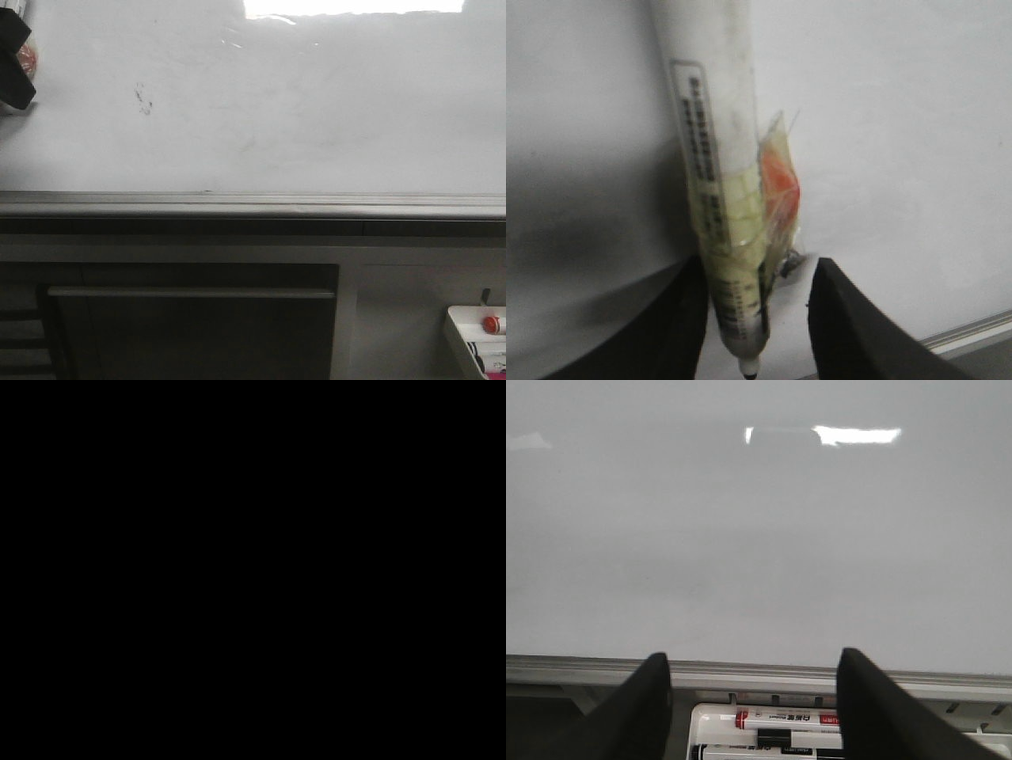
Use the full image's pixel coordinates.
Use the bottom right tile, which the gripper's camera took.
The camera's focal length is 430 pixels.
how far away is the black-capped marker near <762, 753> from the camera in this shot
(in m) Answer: roughly 0.394 m
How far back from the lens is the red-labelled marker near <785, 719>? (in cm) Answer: roughly 40.8 cm
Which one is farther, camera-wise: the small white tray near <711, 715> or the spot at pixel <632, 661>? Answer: the small white tray near <711, 715>
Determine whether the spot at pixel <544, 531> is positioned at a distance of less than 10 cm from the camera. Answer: no
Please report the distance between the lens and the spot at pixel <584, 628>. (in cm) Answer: roughly 28.9 cm
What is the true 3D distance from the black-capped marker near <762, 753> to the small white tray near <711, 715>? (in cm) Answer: roughly 6.1 cm
